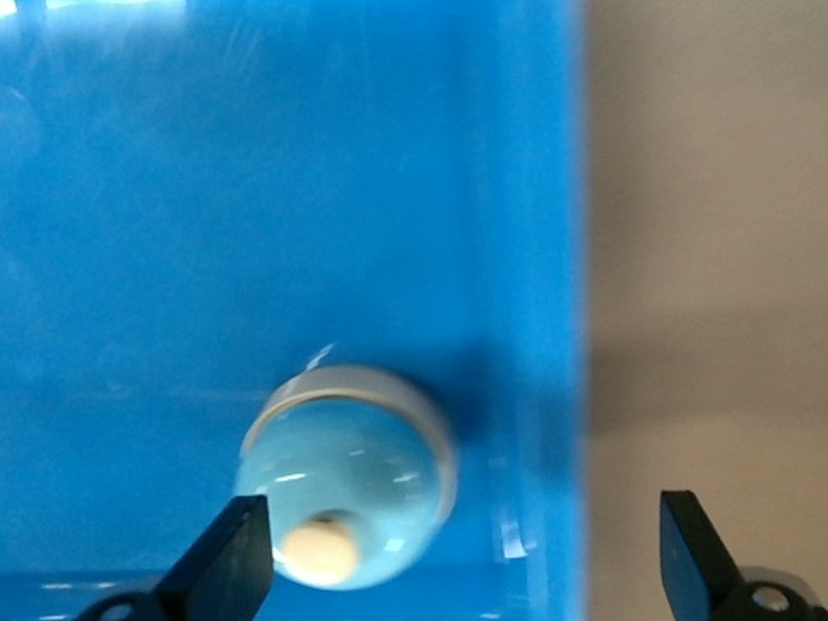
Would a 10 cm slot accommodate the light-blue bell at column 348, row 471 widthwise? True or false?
true
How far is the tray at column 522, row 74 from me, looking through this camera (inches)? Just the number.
5.4
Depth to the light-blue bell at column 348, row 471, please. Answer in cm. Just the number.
17.2
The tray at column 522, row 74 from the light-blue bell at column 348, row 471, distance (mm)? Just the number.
109
